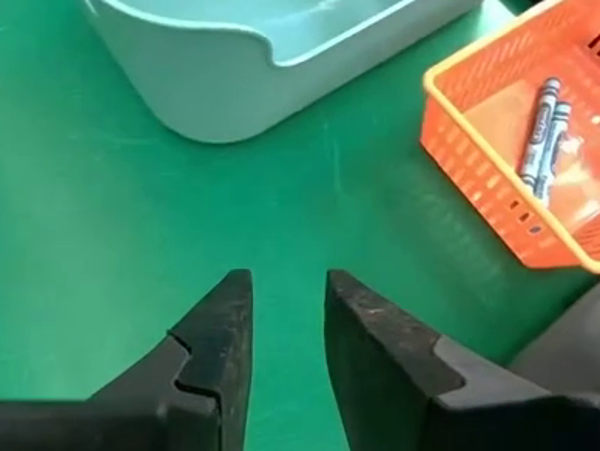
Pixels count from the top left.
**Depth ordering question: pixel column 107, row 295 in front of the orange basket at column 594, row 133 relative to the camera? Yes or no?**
Yes.

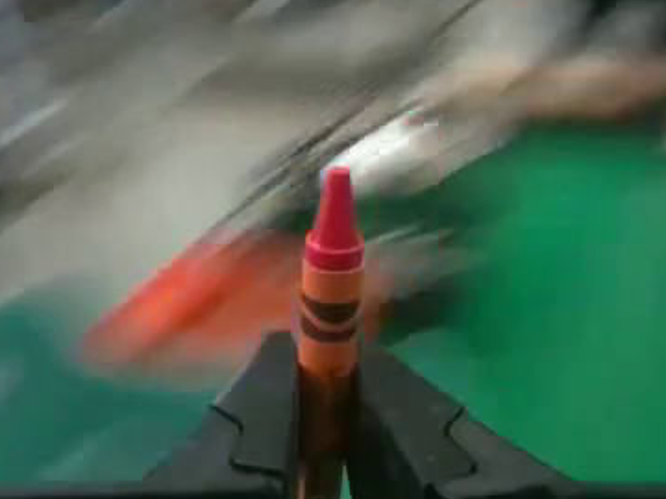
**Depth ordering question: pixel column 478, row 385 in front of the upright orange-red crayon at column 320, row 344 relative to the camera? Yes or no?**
No.

